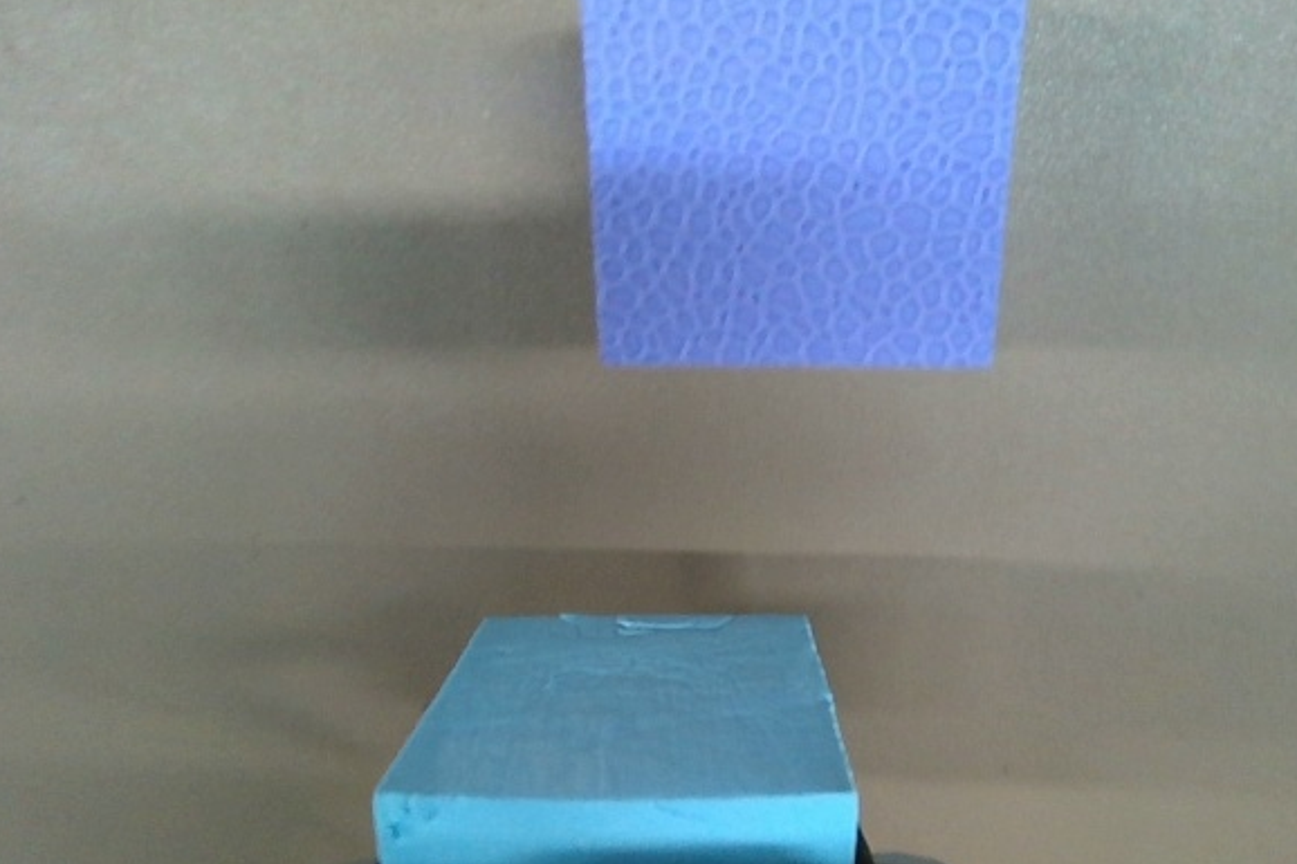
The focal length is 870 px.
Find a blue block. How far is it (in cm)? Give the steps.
Pixel: (615, 811)
Edges: (375, 825), (856, 825)
Apparent size = 856 − 375 = 481 px
Physical size ≈ 6.4 cm
Depth = focal length × physical size ÷ apparent size = 870 × 6.4 ÷ 481 = 11.6 cm
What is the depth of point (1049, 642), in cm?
19.9
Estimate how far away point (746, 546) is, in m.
0.20
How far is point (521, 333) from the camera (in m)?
0.19
